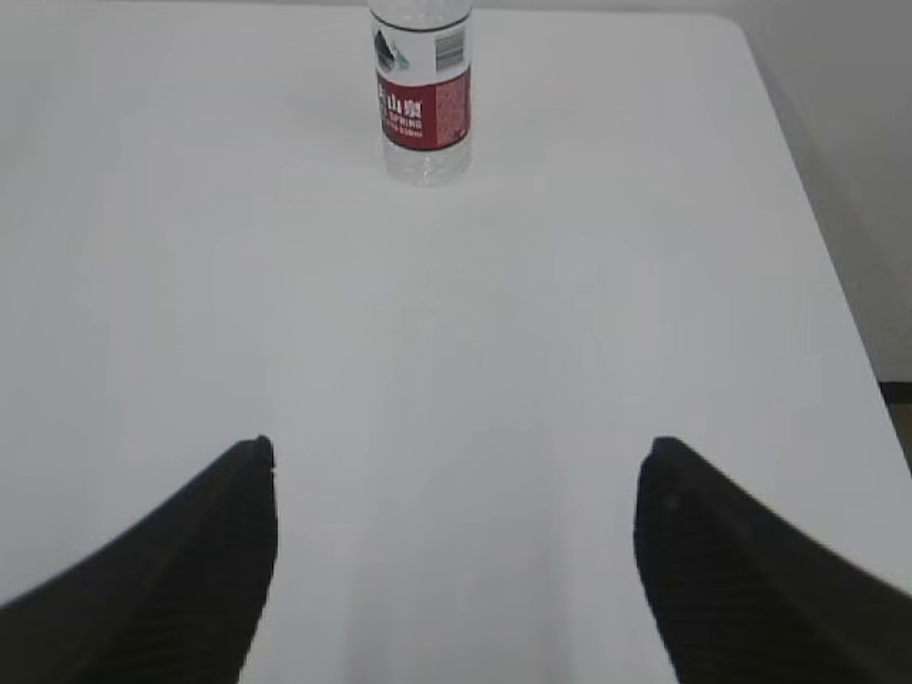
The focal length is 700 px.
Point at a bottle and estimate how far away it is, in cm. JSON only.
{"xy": [422, 36], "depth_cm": 39.7}
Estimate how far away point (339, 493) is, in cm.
35.3
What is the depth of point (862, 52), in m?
0.655
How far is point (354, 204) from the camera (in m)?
0.483
